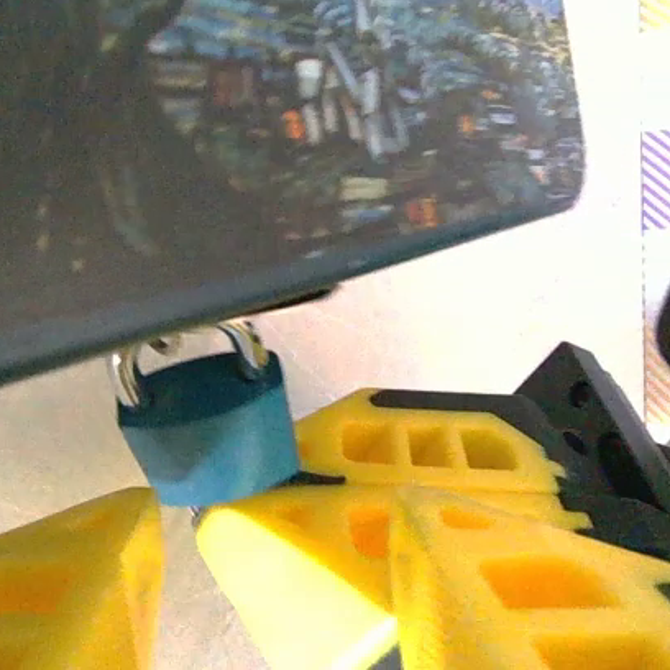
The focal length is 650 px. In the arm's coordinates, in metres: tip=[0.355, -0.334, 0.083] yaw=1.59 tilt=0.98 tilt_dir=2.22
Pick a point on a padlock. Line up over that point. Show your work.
Padlock: pixel (206, 422)
Going straight down, the gripper lands at: (46, 461)
Gap right in the image ≈ -0.007 m, after correcting for the viewing angle (in raw pixels, the point is right of the landing spot)
Gap up in the image ≈ 0.014 m
Image right, in the arm's axes = (cos(yaw), sin(yaw)) = (cos(1.59), sin(1.59)) = (-0.019, 1.000)
Image up, in the arm's axes = (-sin(yaw), cos(yaw)) = (-1.000, -0.019)
Move = gap right * image right + gap up * image up = -0.007 * (-0.019, 1.000) + 0.014 * (-1.000, -0.019) = (-0.014, -0.007) m
New position = tip + move = (0.355, -0.334) + (-0.014, -0.007) = (0.341, -0.341) m
Distance to move = sqrt((-0.014)^2 + (-0.007)^2) = 0.016 m
Lined up already (within 0.02 m)? 0.016 < 0.02, so yes
